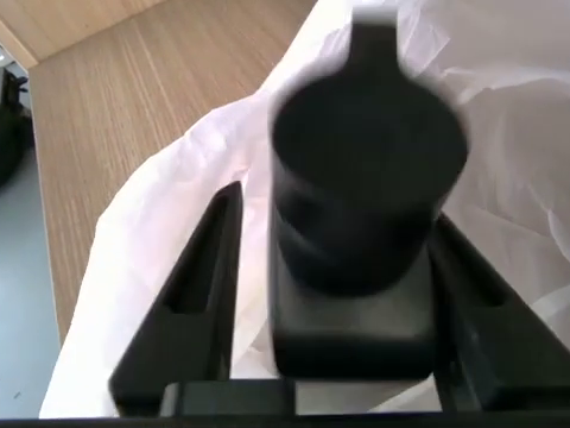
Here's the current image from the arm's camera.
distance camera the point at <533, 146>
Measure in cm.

roughly 24.0 centimetres

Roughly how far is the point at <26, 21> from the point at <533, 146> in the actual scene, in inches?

roughly 19.3 inches

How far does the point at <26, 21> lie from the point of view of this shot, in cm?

roughly 40.7 centimetres

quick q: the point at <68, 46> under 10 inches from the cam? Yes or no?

no

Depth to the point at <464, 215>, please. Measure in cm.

roughly 24.1 centimetres

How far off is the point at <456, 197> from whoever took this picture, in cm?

roughly 24.5 centimetres

